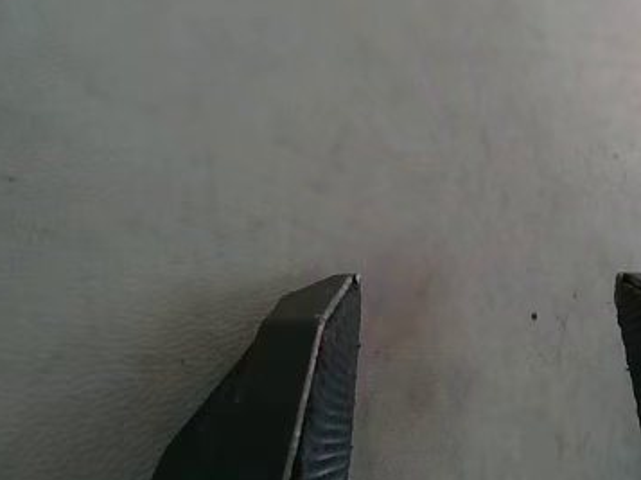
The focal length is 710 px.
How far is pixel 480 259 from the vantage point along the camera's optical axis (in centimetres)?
14.3

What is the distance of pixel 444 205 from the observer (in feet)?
0.469

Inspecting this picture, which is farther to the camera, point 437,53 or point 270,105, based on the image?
point 437,53

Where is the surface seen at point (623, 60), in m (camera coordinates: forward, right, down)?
(0.254, 0.114, -0.068)

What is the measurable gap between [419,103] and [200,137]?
0.191 feet

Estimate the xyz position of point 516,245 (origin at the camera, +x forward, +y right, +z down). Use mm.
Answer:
(154, 44, 1)

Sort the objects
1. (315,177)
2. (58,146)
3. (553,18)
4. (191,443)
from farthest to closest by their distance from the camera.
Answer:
(553,18) → (315,177) → (58,146) → (191,443)

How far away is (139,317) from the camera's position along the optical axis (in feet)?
0.313

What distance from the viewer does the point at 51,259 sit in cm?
9.3

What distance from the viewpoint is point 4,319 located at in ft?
0.284

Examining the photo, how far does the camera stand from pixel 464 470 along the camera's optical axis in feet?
0.378

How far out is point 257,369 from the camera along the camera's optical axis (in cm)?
8.1

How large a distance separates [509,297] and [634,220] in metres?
0.080

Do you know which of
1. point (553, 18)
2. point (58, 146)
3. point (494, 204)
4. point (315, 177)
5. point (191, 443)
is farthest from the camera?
point (553, 18)

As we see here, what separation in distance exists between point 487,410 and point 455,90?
0.078 meters

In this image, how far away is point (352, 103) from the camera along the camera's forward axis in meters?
0.139

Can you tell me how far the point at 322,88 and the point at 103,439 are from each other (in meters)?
0.076

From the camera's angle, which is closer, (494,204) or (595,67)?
(494,204)

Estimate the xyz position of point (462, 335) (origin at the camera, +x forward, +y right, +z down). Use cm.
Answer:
(13.0, 2.6, 1.8)

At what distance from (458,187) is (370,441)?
0.064 m

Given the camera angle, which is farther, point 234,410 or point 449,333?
point 449,333

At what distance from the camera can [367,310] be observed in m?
0.117
